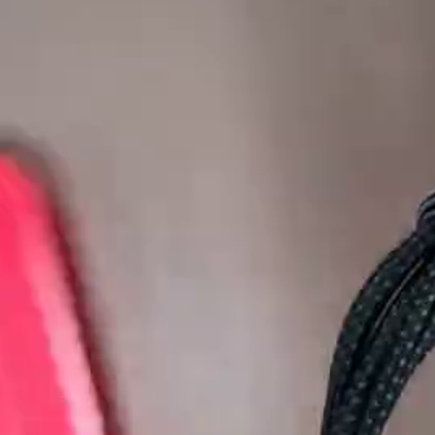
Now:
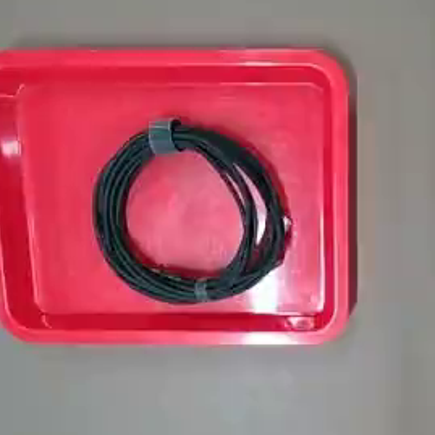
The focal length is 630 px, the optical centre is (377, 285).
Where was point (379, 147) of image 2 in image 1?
[131, 266]
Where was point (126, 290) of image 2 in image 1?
out of view
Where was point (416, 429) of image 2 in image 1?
out of view
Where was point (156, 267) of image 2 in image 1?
out of view
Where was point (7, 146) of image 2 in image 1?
out of view
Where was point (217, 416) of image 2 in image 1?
out of view
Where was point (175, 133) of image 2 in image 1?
out of view
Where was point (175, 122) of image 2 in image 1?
out of view
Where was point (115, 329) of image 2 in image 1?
out of view
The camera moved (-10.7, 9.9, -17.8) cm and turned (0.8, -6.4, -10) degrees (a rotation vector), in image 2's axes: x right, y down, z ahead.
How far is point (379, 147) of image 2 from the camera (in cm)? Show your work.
Same point in image 1: (131, 266)
Lens distortion: small
With the camera's turn undone = (131, 266) rotated by (-0.8, 6.4, 10) degrees = (215, 240)
Disparity in x = 215 - 379 = -164 px
Pixels from centre = 215 - 377 = -162 px
Depth = (focal length × move right - pixels from centre × move ahead) / disparity = (630 × (-10.7) - (-162) × (-17.8)) / (-164) = (-6741 - 2883.6) / (-164) = -9624.6 / (-164) = 58.7 cm
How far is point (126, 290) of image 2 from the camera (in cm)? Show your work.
Same point in image 1: out of view, so can't triangulate
Depth by eye ≈ 61.0 cm
